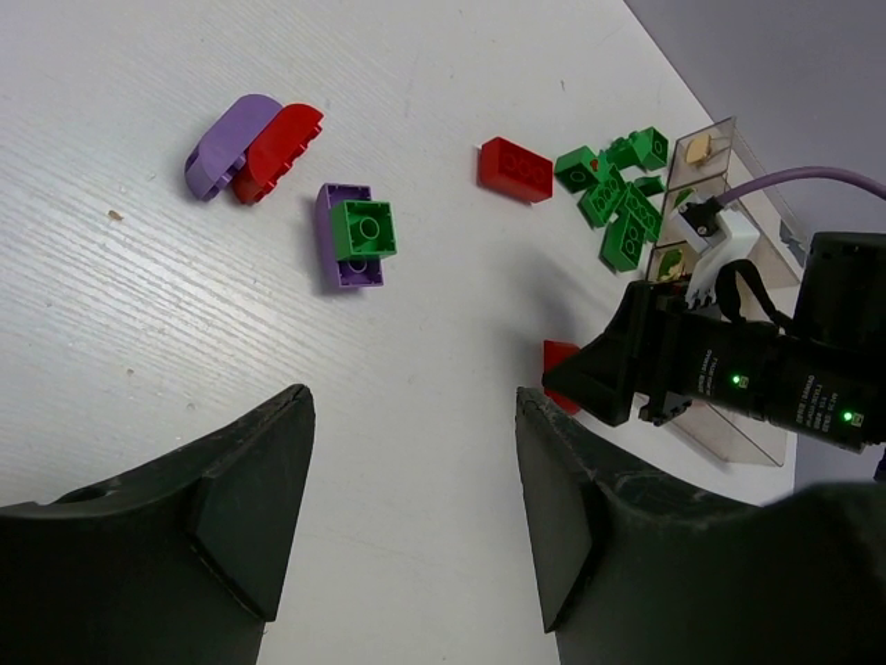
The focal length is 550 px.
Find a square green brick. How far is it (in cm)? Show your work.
Location: (362, 225)
Opposite edges: (331, 231), (392, 228)
Span in pixels = √((392 − 331)² + (231 − 228)²) = 61 px
Actual span ≈ 3.6 cm
Depth = focal length × actual span / span in pixels = 550 × 3.6 / 61 = 32.5 cm
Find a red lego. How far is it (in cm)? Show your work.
Location: (515, 172)
Opposite edges: (508, 194), (525, 149)
Span in pixels = √((525 − 508)² + (194 − 149)²) = 48 px
Actual span ≈ 3.7 cm
Depth = focal length × actual span / span in pixels = 550 × 3.7 / 48 = 42.4 cm
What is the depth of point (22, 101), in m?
0.26
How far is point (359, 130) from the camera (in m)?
0.37
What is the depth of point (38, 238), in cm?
25.4
